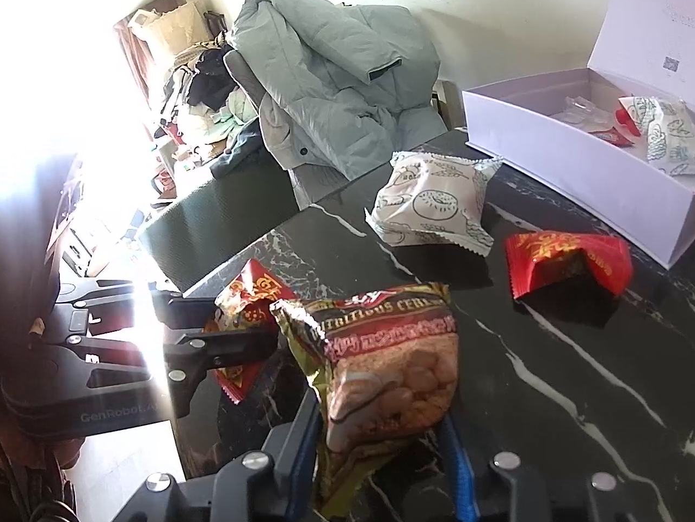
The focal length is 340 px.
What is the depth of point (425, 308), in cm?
10.9
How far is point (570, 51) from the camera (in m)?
0.425
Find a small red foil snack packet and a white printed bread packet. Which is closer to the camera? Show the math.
Small red foil snack packet: pixel (543, 258), depth ≈ 15.8 cm
White printed bread packet: pixel (431, 201), depth ≈ 18.9 cm
Depths: 15.8 < 18.9
Closer to the camera: small red foil snack packet
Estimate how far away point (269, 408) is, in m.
0.174
